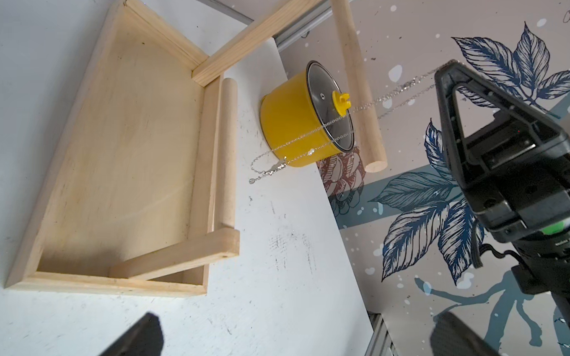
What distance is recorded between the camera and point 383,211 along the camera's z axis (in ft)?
2.208

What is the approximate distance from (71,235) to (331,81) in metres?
0.460

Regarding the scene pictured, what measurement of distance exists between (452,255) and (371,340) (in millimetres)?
252

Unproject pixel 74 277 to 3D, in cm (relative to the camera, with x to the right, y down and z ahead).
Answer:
(-15.3, 6.8, 21.6)

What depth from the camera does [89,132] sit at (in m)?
0.287

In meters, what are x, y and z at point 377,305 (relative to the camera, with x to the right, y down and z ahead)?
(0.238, 0.306, 0.729)

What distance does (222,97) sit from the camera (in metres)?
0.245

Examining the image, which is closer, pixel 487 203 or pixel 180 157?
pixel 487 203

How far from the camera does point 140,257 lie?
242mm

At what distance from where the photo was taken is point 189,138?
1.270ft

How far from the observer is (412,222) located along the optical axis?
63.7 cm

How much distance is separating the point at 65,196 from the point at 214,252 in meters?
0.162

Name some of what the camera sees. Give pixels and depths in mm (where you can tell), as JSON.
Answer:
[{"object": "thin silver necklace", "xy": [405, 86]}, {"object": "round crossbar", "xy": [357, 63], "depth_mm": 237}]

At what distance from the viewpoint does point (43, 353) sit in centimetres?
22.1

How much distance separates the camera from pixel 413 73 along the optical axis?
589mm

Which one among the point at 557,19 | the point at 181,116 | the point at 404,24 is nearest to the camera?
the point at 181,116

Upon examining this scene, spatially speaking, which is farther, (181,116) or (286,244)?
(286,244)

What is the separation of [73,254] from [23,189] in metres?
0.062
